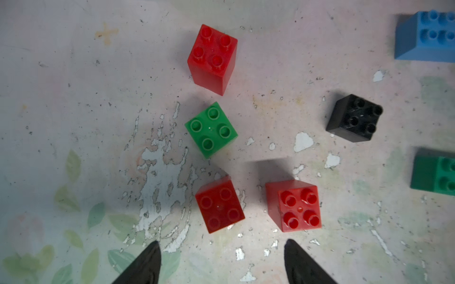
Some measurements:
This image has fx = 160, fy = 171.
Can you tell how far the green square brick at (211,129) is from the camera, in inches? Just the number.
5
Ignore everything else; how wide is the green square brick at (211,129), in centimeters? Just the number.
3
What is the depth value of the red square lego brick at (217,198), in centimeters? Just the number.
13
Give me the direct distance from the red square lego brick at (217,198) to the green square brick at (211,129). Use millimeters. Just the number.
51
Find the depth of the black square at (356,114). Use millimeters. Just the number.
144
